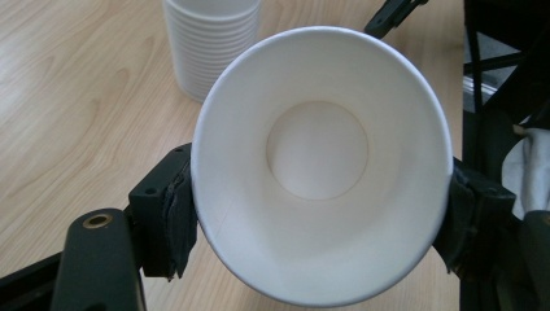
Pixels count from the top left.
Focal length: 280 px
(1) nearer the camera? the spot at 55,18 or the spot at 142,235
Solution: spot at 142,235
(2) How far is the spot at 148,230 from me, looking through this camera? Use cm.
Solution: 7.1
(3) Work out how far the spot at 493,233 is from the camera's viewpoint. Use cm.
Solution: 7.0
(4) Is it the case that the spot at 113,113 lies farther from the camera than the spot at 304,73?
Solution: Yes.
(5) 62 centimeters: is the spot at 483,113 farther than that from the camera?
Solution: No.
